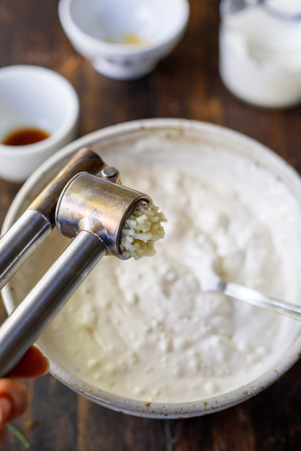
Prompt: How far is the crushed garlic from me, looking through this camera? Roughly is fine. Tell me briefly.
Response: 12 inches, roughly.

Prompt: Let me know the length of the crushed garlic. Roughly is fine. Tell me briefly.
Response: around 1 inch

